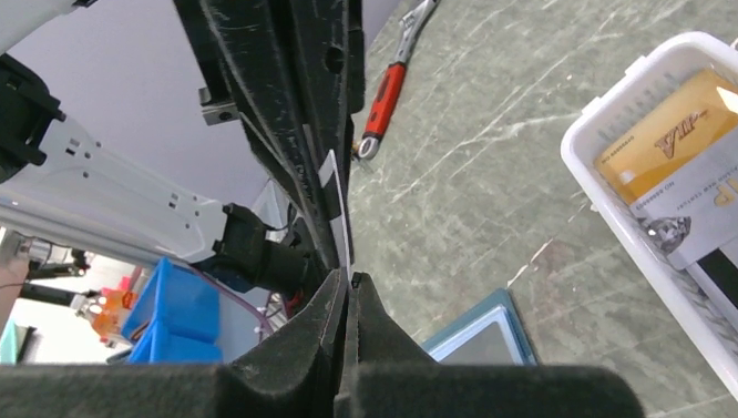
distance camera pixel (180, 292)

around 79.6 cm

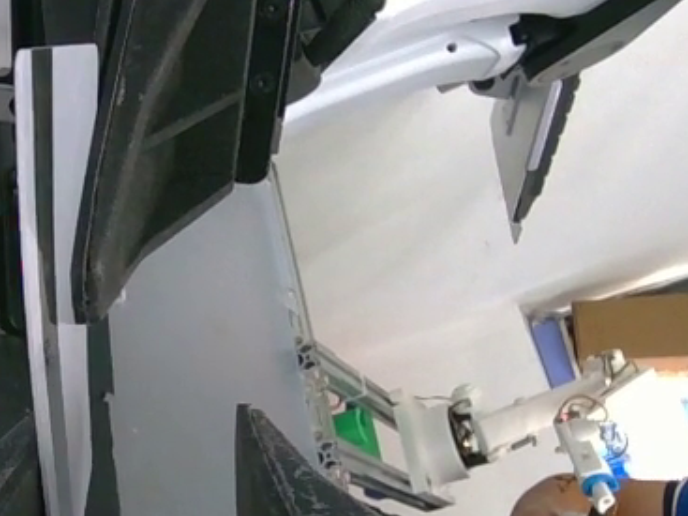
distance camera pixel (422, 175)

around 162.6 cm

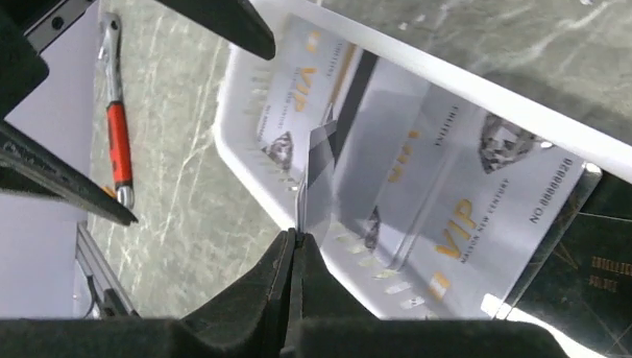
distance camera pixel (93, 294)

around 61.8 cm

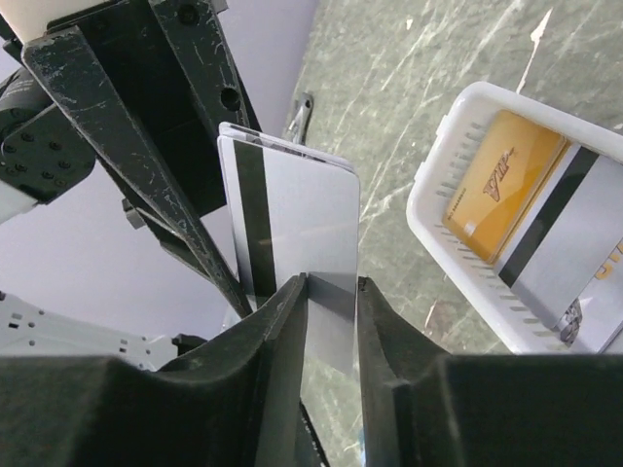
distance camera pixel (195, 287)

around 84.9 cm

